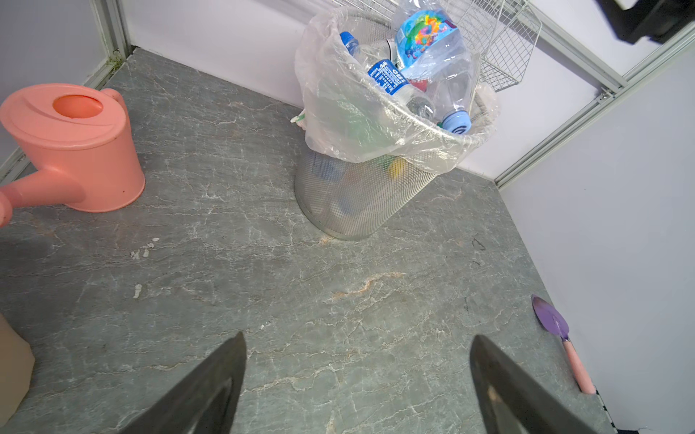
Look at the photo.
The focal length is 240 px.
[request] Can you tell me the distance from the gripper's fingers to the pink watering can in m?
[reply] about 0.37 metres
